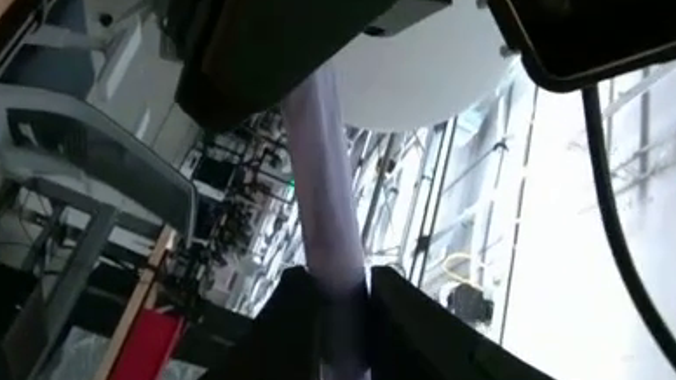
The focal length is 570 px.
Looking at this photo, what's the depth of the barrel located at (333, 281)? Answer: Roughly 9.0cm.
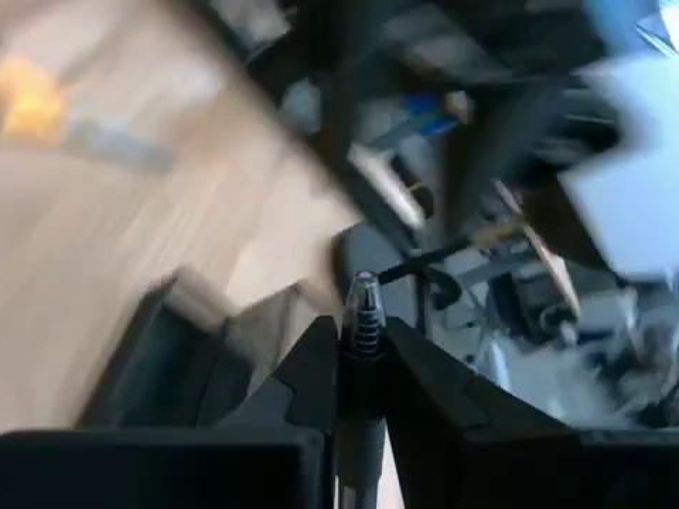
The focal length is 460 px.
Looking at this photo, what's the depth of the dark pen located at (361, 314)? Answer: Roughly 9.4cm.
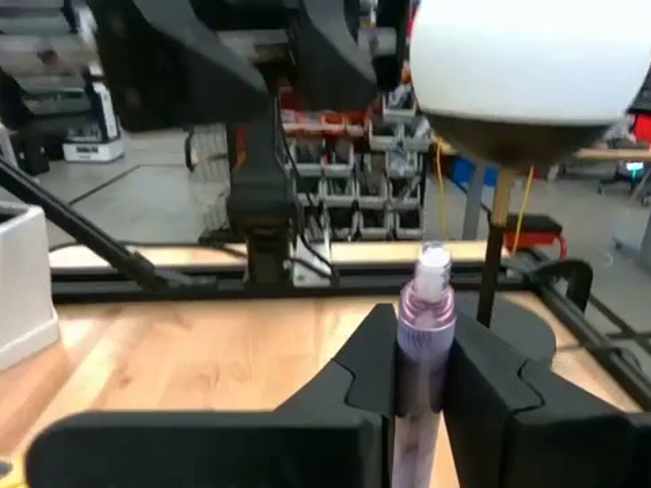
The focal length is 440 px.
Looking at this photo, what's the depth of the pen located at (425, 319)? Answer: Roughly 8.1cm.
